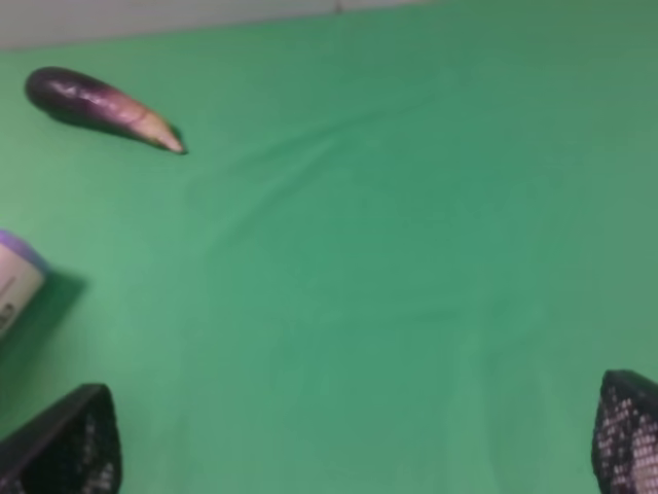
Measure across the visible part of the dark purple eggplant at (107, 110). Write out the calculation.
True size ~ 3.7 cm
Endpoints: (101, 128), (115, 88)
Apparent size = sqrt((115 - 101)**2 + (128 - 88)**2) = 42 px
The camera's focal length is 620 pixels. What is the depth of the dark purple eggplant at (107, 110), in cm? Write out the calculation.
Distance from the camera = focal length * true size / apparent size = 620 * 3.7 / 42 = 54.6 cm
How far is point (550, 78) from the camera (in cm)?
52.7
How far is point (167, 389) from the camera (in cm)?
41.7
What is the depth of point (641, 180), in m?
0.455
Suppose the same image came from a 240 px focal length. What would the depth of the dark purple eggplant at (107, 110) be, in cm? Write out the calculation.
Distance from the camera = focal length * true size / apparent size = 240 * 3.7 / 42 = 21.1 cm
